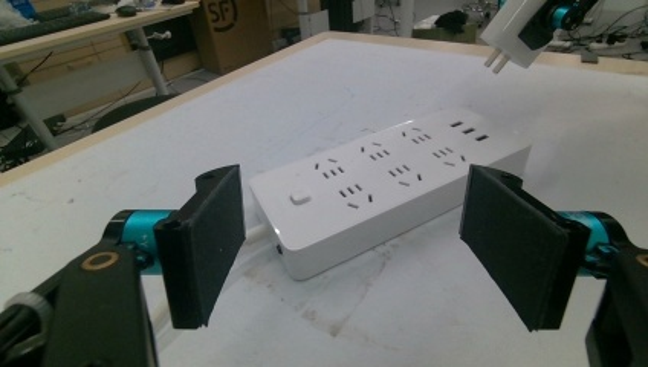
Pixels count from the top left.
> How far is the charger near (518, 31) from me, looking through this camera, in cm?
Roughly 25.4 centimetres
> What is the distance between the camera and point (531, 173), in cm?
Roughly 27.7 centimetres
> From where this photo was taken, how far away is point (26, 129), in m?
Roughly 1.749 metres
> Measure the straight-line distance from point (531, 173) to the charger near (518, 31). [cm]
Roughly 11.4 centimetres
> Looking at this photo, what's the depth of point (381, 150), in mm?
Roughly 270 millimetres
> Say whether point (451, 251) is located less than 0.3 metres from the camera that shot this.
Yep
